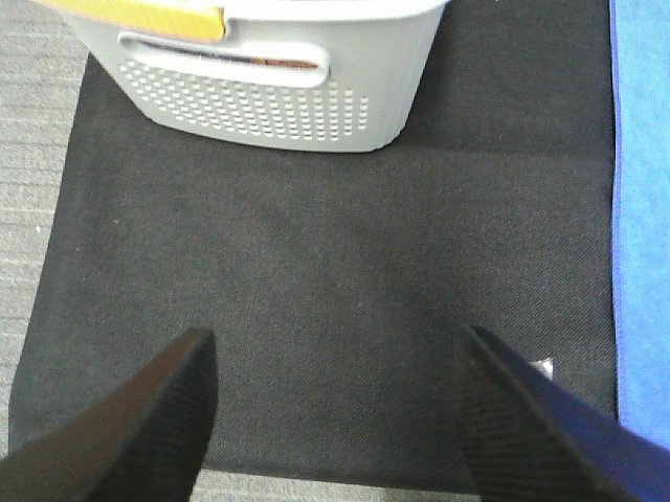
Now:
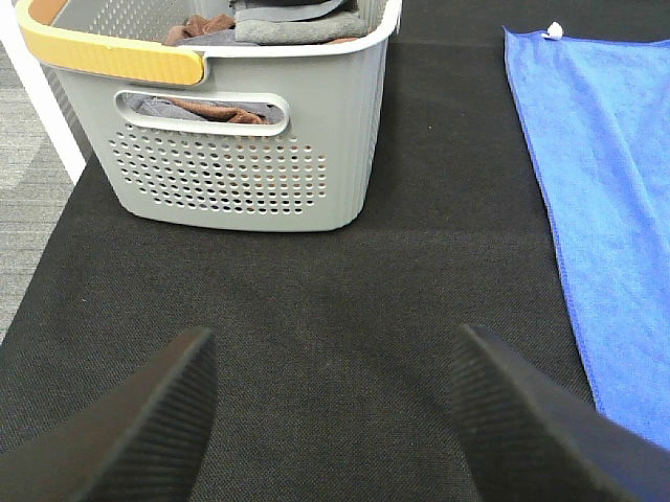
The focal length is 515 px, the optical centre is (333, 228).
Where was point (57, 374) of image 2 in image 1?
[101, 301]
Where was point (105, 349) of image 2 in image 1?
[144, 276]
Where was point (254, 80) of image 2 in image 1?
[288, 35]
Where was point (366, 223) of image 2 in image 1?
[409, 140]
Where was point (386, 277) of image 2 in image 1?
[425, 209]
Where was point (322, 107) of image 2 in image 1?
[371, 59]
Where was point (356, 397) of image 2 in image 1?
[385, 340]
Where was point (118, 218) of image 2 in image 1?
[137, 121]
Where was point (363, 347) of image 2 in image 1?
[395, 288]
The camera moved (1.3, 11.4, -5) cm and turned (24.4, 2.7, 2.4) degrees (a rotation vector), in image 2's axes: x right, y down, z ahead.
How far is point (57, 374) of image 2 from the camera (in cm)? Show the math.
Same point in image 1: (101, 301)
Lens distortion: small
Without the rotation = (101, 301) rotated by (-24.4, -2.7, -2.4) degrees = (34, 575)
Shift in y = 575 - 374 = 201 px
Pixels from centre = 575 - 228 = 347 px
Depth = (focal length * move down - pixels from centre * move ahead) / shift = (515 * 11.4 - 347 * (-5)) / 201 = (5871 - (-1735)) / 201 = 7606 / 201 = 37.8 cm
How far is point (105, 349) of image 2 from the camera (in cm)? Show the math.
Same point in image 1: (144, 276)
Lens distortion: small
Without the rotation = (144, 276) rotated by (-24.4, -2.7, -2.4) degrees = (92, 536)
Shift in y = 536 - 349 = 187 px
Pixels from centre = 536 - 228 = 308 px
Depth = (focal length * move down - pixels from centre * move ahead) / shift = (515 * 11.4 - 308 * (-5)) / 187 = (5871 - (-1540)) / 187 = 7411 / 187 = 39.6 cm
